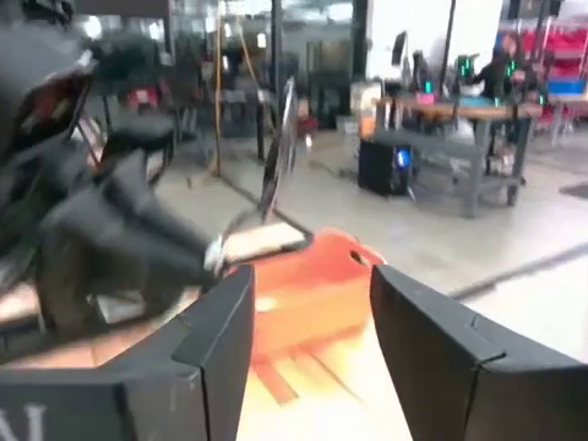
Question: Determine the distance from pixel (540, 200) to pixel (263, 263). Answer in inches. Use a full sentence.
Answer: The straight-line distance between pixel (540, 200) and pixel (263, 263) is 145.6 inches.

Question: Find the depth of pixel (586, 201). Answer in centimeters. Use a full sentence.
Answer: The z-distance from the camera to pixel (586, 201) is 350.4 centimeters.

